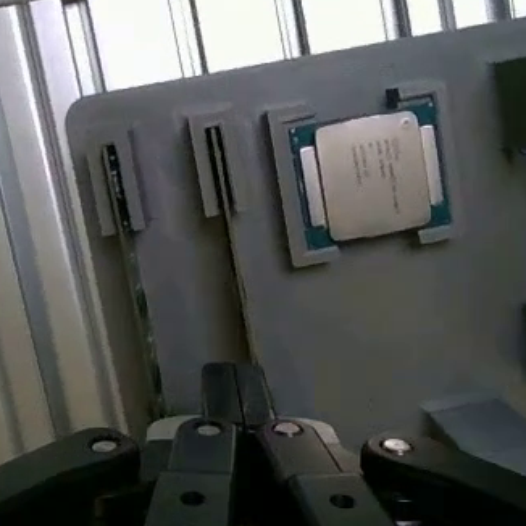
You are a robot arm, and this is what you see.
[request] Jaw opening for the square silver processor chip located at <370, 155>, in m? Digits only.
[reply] 0.038
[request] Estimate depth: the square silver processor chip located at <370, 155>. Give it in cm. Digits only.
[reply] 22.7
